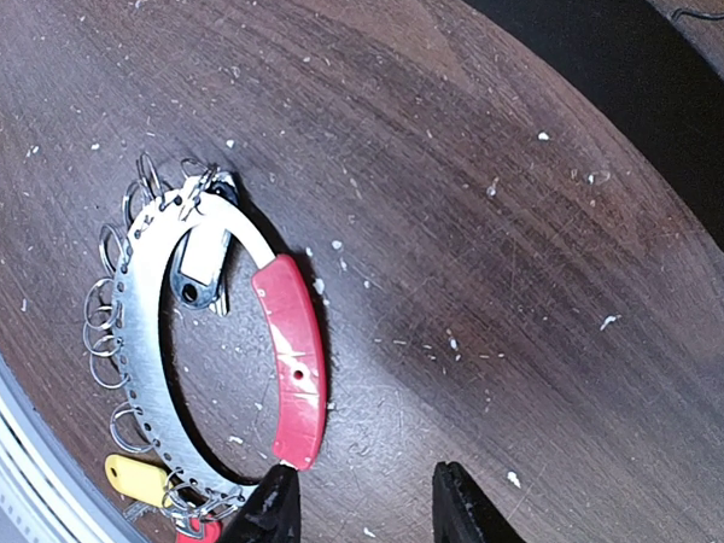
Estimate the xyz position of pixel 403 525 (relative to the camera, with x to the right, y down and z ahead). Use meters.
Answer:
(0.017, 0.105, 0.146)

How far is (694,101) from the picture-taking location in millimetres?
60

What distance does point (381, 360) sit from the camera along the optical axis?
139mm

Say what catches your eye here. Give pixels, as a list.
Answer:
- keyring (150,340)

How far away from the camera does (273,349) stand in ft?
0.477

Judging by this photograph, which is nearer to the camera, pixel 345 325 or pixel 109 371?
pixel 345 325

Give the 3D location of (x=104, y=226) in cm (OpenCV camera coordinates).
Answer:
(-11.2, -1.9, 15.3)

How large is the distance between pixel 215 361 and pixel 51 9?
0.706 feet

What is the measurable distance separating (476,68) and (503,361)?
9.9cm

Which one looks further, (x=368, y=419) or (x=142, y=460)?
(x=142, y=460)

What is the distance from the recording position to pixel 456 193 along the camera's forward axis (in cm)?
12.8

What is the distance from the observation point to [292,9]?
0.129 metres

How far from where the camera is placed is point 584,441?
0.130 metres

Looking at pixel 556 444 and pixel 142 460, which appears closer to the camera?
pixel 556 444

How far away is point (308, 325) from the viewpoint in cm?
13.5

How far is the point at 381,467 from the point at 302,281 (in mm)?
77

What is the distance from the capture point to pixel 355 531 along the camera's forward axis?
15.1 centimetres

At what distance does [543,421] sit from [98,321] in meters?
0.191
